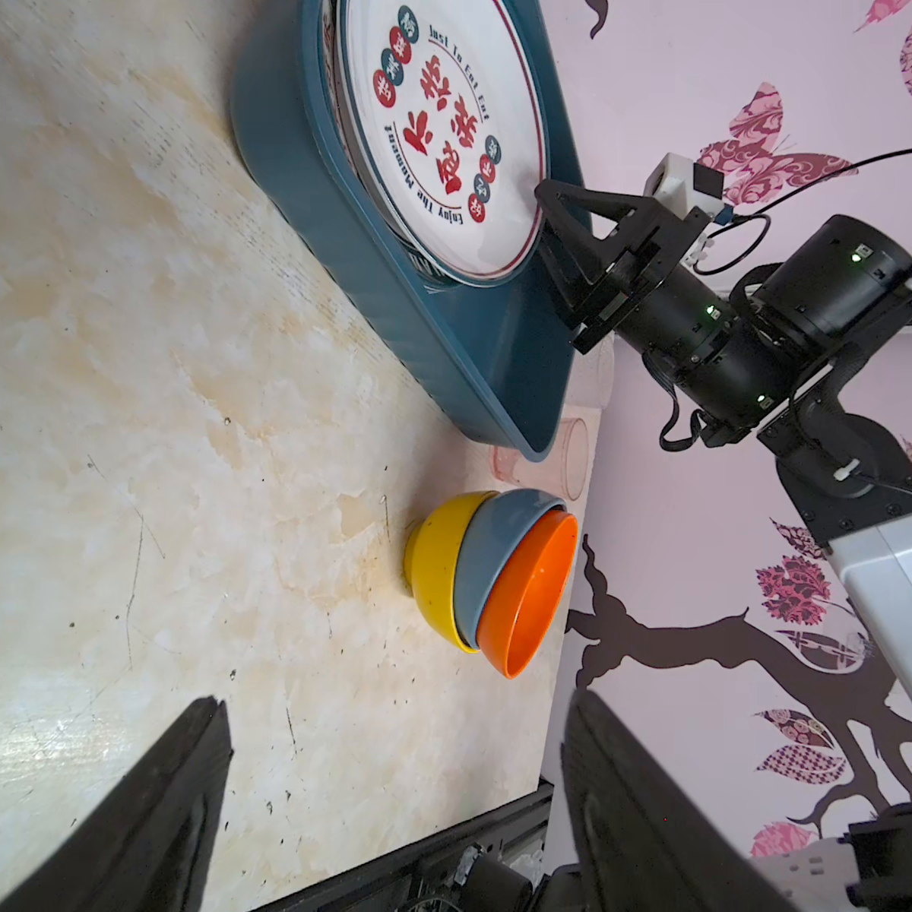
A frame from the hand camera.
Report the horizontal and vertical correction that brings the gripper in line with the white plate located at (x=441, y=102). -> Right 0.039 meters and up 0.120 meters.
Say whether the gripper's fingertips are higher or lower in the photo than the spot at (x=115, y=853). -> Higher.
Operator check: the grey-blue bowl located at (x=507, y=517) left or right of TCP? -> Right.
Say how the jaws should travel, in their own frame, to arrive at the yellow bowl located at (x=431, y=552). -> Right 0.034 meters, down 0.140 meters and forward 0.221 meters.
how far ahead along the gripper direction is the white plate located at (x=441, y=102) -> 0.322 meters.
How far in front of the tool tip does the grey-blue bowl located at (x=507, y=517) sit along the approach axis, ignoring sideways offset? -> 0.215 meters.
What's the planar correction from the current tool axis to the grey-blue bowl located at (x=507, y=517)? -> Right 0.082 meters and down 0.108 meters.
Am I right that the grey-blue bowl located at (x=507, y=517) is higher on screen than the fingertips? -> Yes.
